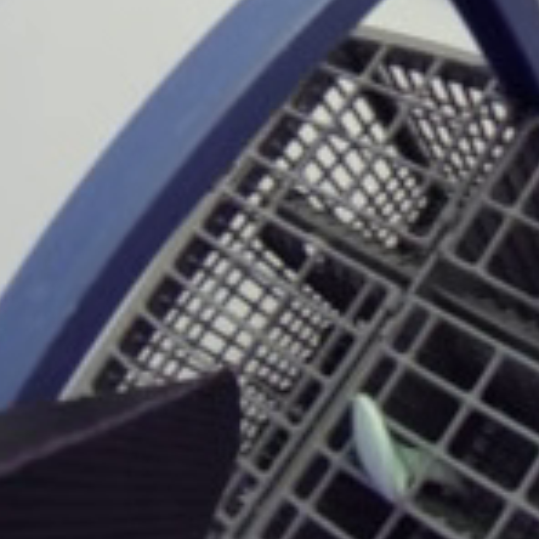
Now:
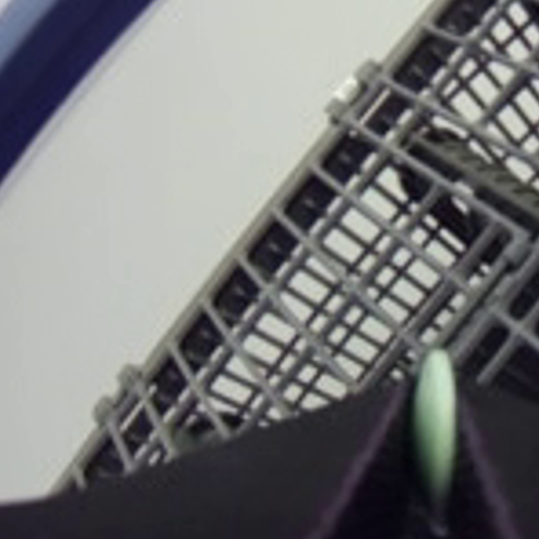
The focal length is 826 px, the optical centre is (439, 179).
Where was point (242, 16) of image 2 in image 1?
[64, 25]
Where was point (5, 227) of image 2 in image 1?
out of view
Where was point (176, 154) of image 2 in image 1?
[9, 165]
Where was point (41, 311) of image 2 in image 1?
out of view
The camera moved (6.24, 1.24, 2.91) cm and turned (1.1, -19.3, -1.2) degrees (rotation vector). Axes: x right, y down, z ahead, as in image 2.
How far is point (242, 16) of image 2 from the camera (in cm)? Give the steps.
Match in image 1: (64, 25)
Lens distortion: too large to triangulate
Depth ≈ 51.6 cm
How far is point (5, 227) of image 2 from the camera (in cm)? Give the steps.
Match in image 1: out of view, so can't triangulate
Depth ≈ 56.9 cm
